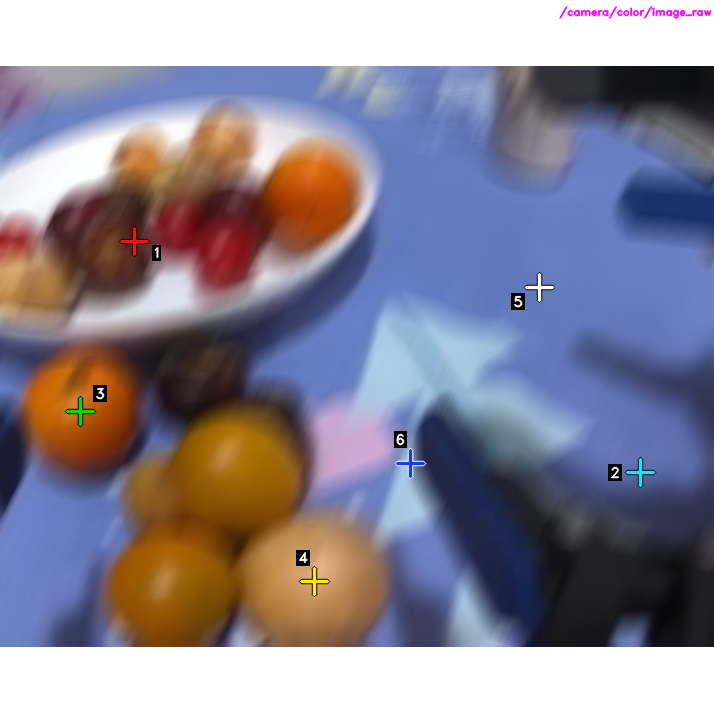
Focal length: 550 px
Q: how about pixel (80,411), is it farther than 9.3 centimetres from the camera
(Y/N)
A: Y
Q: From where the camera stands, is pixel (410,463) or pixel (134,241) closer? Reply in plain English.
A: Pixel (410,463) is closer.
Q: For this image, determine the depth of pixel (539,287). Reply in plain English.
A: Approximately 27.9 centimetres.
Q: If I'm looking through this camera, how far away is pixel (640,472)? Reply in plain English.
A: Somewhere near 19.7 centimetres.
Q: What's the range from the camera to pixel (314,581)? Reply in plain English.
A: Pixel (314,581) sits about 13.9 centimetres away.
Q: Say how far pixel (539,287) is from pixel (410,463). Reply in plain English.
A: It's about 13.1 centimetres.
